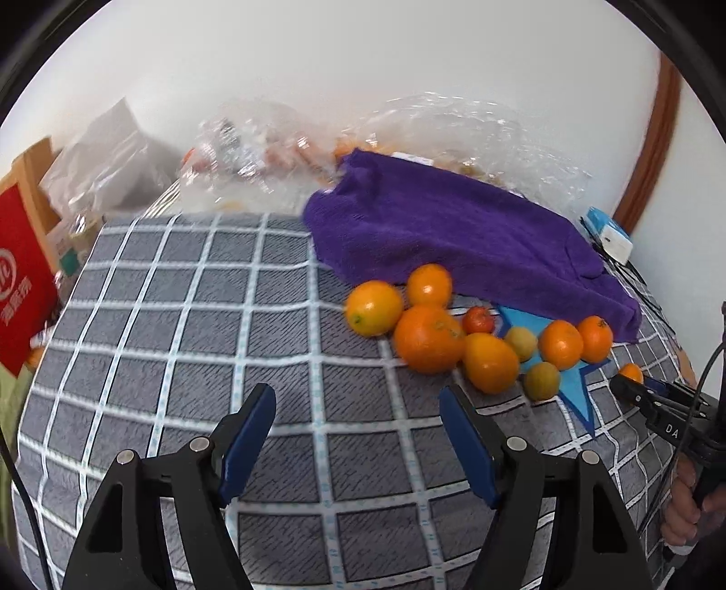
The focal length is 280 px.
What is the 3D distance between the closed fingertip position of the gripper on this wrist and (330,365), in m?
0.020

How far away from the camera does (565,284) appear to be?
0.605ft

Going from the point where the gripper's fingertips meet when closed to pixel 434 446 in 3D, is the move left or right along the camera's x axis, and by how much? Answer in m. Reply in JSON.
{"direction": "right", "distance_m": 0.038}

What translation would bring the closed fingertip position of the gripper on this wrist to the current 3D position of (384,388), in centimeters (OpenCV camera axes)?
(1.4, 0.5, 1.0)

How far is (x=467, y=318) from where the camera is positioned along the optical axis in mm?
172

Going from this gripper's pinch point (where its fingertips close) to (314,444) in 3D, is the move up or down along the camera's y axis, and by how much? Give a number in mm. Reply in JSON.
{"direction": "down", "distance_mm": 24}

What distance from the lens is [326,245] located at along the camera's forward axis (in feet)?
0.573

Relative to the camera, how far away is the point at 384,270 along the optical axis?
18.4 centimetres

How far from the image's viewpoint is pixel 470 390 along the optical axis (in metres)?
0.147

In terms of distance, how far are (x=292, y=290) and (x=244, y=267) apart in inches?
1.63

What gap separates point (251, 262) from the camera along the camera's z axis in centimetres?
18.5

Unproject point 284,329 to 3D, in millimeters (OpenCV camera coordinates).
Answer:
(-41, 9, 153)

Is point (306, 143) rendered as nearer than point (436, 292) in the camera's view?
No

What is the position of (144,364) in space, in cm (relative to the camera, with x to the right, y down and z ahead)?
(-11.7, 2.8, 11.8)

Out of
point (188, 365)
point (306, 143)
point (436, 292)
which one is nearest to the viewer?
point (188, 365)

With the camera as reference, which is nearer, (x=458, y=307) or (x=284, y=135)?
(x=458, y=307)

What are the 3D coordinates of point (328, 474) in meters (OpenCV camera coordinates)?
(-0.013, 0.070, 0.106)

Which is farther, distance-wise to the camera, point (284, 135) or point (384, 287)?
point (284, 135)

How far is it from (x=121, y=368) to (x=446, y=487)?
0.593 ft

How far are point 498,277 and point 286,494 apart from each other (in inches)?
7.55

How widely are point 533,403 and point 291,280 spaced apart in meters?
0.177

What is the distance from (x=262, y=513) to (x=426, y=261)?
0.174 metres

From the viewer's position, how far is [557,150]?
0.385 m

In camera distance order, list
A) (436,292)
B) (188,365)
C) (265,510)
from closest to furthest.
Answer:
(265,510), (188,365), (436,292)

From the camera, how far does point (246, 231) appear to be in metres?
0.202

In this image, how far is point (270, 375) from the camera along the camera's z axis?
13.4cm

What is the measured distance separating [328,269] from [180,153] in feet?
1.469
